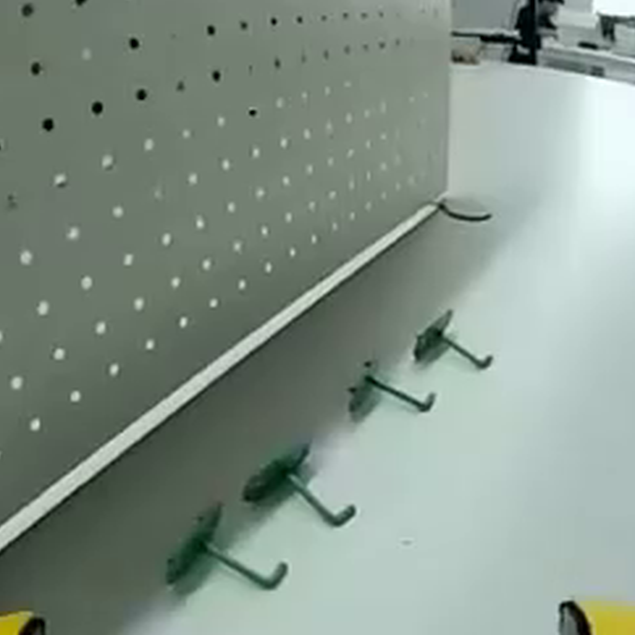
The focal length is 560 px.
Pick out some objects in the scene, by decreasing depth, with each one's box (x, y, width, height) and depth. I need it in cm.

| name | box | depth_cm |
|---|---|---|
| green hook | [241, 443, 116, 84] | 27.1 |
| green hook | [165, 504, 124, 86] | 23.8 |

